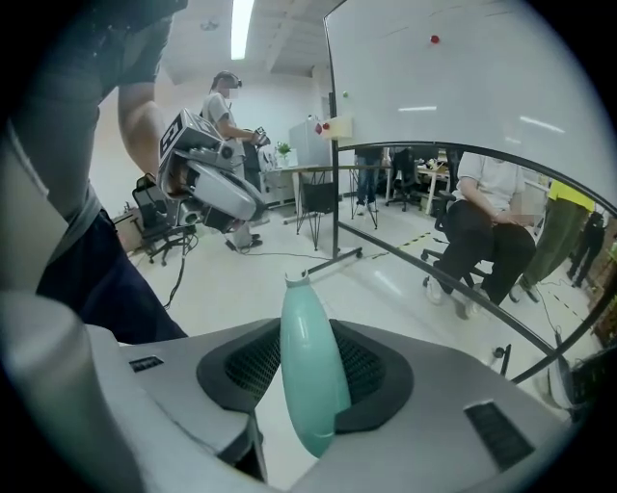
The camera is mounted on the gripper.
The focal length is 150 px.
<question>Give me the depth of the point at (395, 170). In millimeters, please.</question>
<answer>approximately 2650 millimeters</answer>
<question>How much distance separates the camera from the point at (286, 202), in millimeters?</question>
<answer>approximately 3746 millimeters</answer>
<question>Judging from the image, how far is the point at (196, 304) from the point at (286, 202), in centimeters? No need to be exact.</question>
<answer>approximately 319 centimeters</answer>
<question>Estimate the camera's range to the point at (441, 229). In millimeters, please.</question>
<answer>approximately 895 millimeters</answer>
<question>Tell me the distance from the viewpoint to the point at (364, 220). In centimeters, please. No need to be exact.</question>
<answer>approximately 236 centimeters</answer>
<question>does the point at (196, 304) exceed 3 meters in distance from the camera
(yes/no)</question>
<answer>no</answer>
